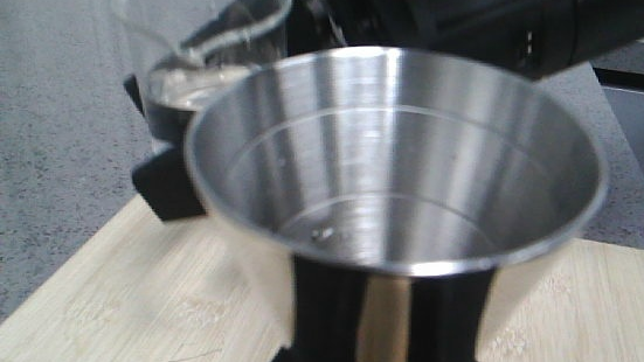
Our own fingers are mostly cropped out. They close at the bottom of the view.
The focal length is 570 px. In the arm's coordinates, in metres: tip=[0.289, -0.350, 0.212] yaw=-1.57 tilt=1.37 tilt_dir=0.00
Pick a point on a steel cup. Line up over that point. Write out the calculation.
Steel cup: pixel (396, 158)
Going straight down, the gripper lands at: (372, 357)
Error right in the picture ≈ 0.001 m
Error up in the picture ≈ -0.002 m
Picture right, in the arm's axes = (cos(yaw), sin(yaw)) = (cos(-1.57), sin(-1.57)) = (0.001, -1.000)
Picture up, in the arm's axes = (-sin(yaw), cos(yaw)) = (1.000, 0.001)
Move = error right × picture right + error up × picture up = 0.001 × (0.001, -1.000) + (-0.002) × (1.000, 0.001) = (-0.002, -0.001) m
Goal = tip + move = (0.289, -0.350) + (-0.002, -0.001) = (0.287, -0.351) m
Length of the move = √((-0.002)² + (-0.001)²) = 0.002 m
Lined up before the move (within 0.02 m)? 0.002 < 0.02, so yes
